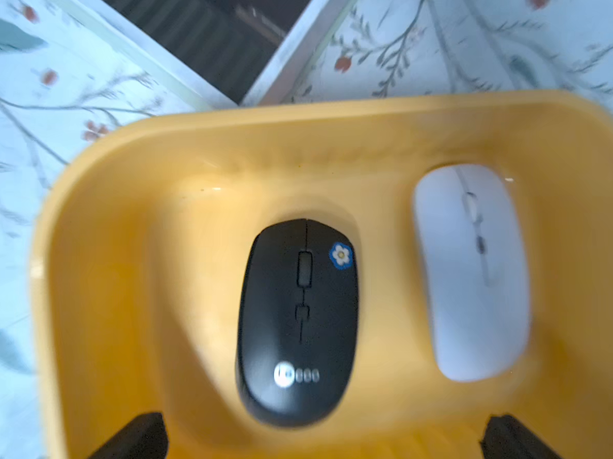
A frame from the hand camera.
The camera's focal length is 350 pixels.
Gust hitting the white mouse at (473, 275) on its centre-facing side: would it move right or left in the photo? right
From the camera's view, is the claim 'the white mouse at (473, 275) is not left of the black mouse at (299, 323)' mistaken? no
